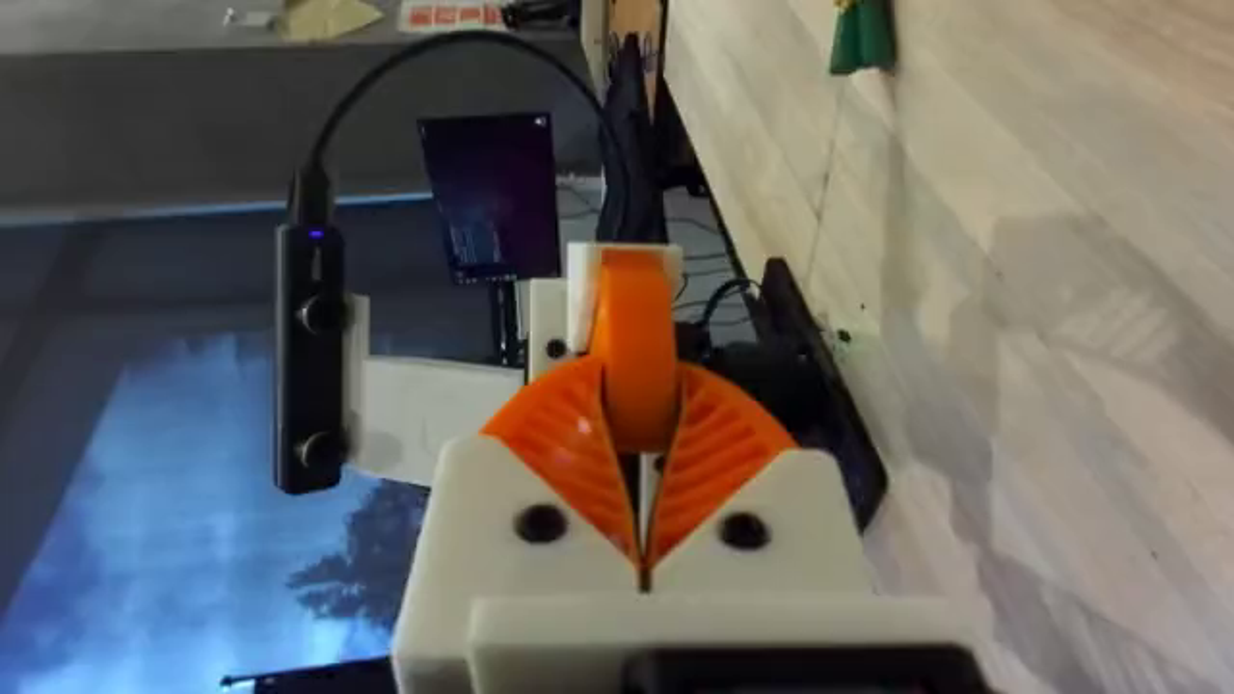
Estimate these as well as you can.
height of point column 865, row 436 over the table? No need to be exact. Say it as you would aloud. Zero centimetres.
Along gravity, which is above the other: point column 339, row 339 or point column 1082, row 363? Point column 339, row 339.
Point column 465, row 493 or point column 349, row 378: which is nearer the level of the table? Point column 465, row 493.
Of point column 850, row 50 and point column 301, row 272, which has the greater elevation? Point column 301, row 272.
